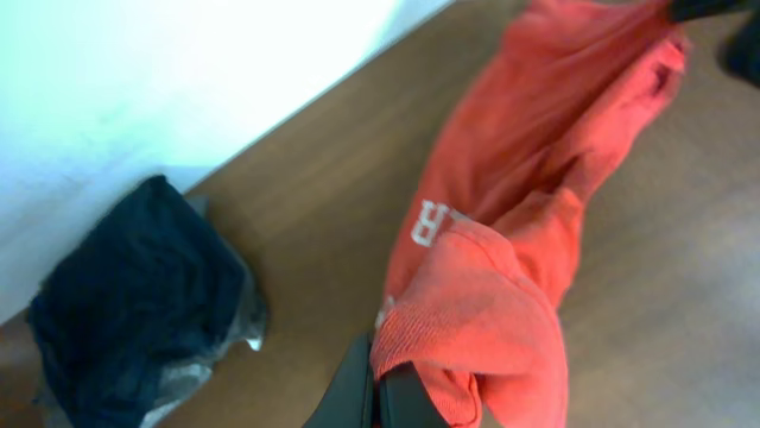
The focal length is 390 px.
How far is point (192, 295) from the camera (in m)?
0.451
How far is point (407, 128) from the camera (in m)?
0.510
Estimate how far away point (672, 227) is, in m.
0.394
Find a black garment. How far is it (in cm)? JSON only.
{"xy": [133, 308], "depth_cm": 47.6}
